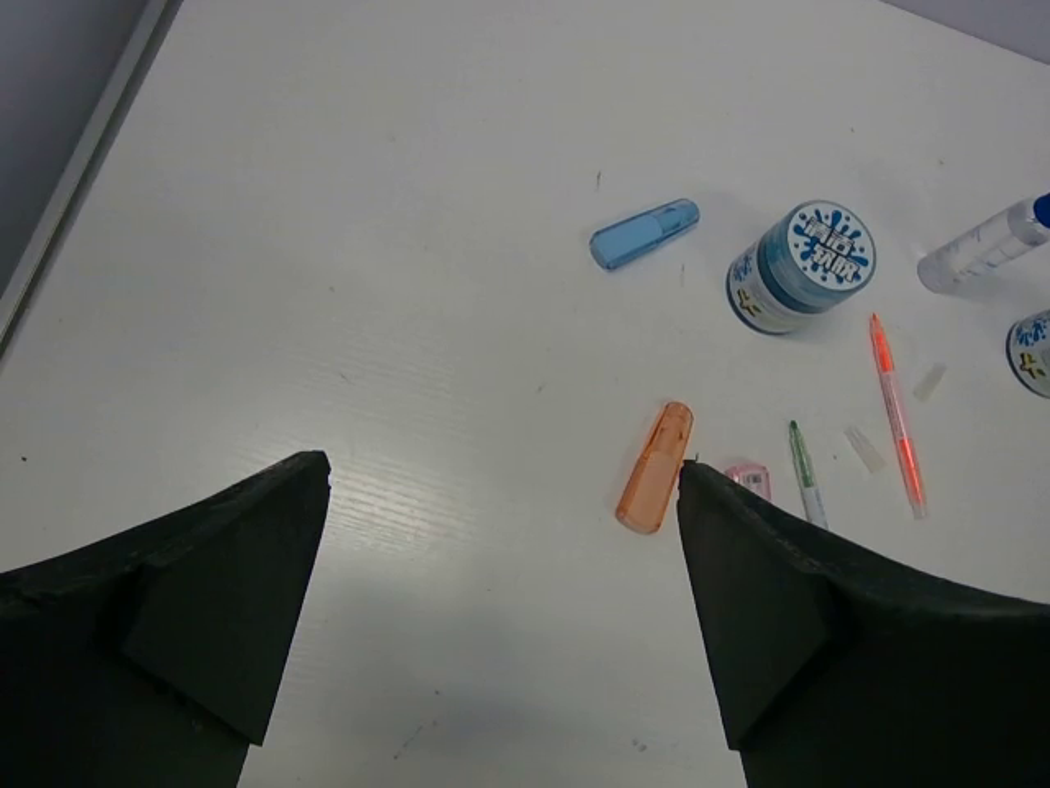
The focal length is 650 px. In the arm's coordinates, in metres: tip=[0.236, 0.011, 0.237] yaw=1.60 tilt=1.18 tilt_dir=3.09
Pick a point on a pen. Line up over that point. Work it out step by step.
Pen: pixel (883, 360)
Where the gripper would land: (430, 542)
Gap right in the picture ≈ 0.310 m
Gap up in the picture ≈ 0.133 m
Picture right, in the arm's axes = (cos(yaw), sin(yaw)) = (cos(1.60), sin(1.60)) = (-0.029, 1.000)
Picture up, in the arm's axes = (-sin(yaw), cos(yaw)) = (-1.000, -0.029)
Move = gap right · picture right + gap up · picture up = 0.310 · (-0.029, 1.000) + 0.133 · (-1.000, -0.029) = (-0.142, 0.306) m
Goal = tip + move = (0.236, 0.011) + (-0.142, 0.306) = (0.094, 0.317) m
Length of the move = √((-0.142)² + 0.306²) = 0.337 m
Lined up before moving (within 0.02 m)? 0.337 ≥ 0.02, so no
